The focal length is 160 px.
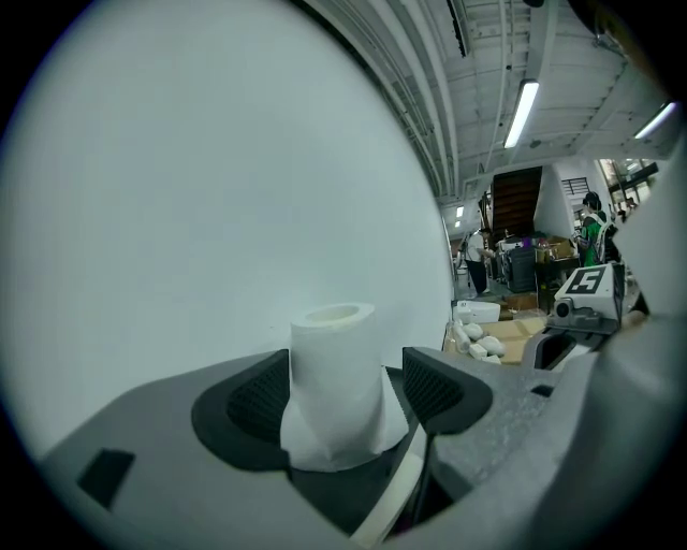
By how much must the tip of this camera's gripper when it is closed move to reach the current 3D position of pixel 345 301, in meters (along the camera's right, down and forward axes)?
(-0.008, -0.018, 0.091)

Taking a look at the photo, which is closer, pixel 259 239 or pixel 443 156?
pixel 259 239

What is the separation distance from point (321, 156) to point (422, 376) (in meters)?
0.267

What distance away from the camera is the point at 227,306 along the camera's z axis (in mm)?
97

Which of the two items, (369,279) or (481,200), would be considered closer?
(369,279)

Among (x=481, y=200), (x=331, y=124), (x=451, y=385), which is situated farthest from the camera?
(x=481, y=200)

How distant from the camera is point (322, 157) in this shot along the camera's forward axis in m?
0.204

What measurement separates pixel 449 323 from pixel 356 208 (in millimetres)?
1369

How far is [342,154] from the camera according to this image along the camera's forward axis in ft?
0.829

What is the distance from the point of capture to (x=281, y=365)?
0.074 m

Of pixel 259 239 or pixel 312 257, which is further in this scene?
pixel 312 257

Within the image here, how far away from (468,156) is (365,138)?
3.118 meters

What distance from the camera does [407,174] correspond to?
2.473 feet

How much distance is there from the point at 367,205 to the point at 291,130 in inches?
7.19

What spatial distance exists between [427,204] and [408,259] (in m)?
1.144

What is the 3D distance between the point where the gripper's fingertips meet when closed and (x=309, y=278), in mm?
83

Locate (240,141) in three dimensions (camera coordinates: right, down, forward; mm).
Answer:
(-97, -123, 110)

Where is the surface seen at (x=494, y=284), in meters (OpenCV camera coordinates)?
(4.063, 0.300, 3.497)

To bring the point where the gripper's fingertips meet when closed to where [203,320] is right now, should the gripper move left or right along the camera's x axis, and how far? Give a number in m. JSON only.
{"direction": "left", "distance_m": 0.100}

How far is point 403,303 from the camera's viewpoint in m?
0.380

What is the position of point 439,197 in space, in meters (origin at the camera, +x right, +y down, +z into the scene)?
(2.065, -1.668, 3.069)

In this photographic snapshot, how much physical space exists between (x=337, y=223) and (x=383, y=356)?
23.9 cm

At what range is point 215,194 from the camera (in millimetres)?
95

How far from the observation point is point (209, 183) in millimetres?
92

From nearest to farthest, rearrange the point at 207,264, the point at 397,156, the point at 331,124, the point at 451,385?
1. the point at 451,385
2. the point at 207,264
3. the point at 331,124
4. the point at 397,156

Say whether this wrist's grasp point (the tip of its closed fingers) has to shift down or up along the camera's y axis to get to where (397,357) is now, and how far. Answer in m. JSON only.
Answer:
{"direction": "down", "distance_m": 0.129}

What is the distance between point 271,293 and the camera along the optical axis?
126mm
